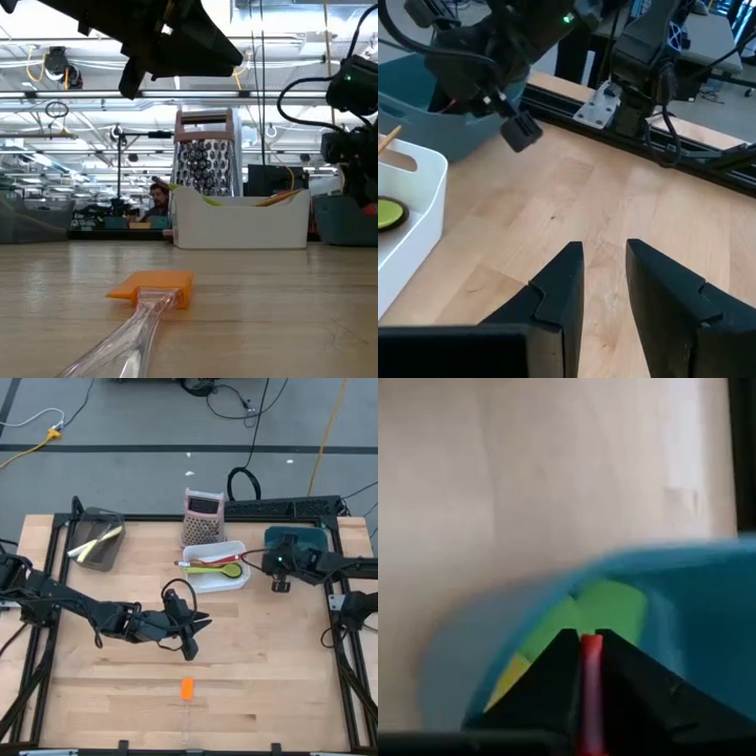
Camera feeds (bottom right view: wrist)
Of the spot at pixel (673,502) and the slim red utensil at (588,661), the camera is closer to the slim red utensil at (588,661).
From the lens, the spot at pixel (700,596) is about 17.9 cm away.
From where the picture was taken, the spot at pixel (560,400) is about 17.3 cm away.
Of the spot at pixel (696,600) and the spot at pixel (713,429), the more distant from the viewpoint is the spot at pixel (713,429).
